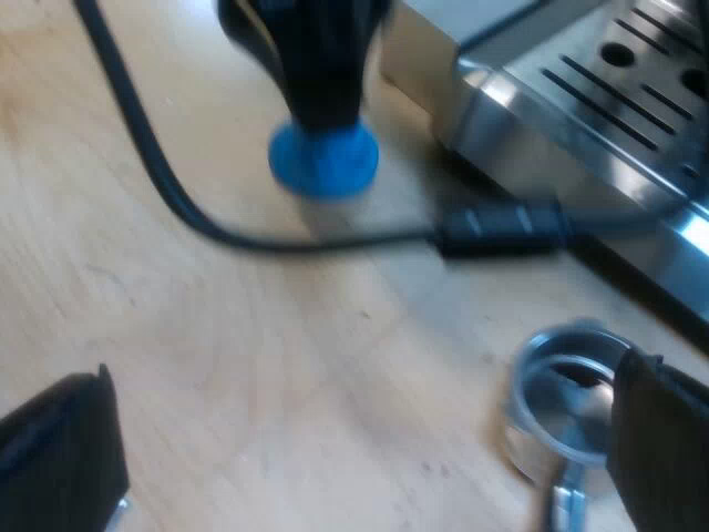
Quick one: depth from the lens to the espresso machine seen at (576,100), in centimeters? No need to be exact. About 31 centimeters from the camera.
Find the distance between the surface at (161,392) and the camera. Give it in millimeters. Maybe 277 millimeters.
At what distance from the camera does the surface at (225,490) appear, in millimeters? I'd estimate 258 millimeters.
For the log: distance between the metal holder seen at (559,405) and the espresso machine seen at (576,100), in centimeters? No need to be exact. About 14 centimeters apart.
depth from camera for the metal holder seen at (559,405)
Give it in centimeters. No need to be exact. Around 28 centimeters.
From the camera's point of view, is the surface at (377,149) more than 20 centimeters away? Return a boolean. true
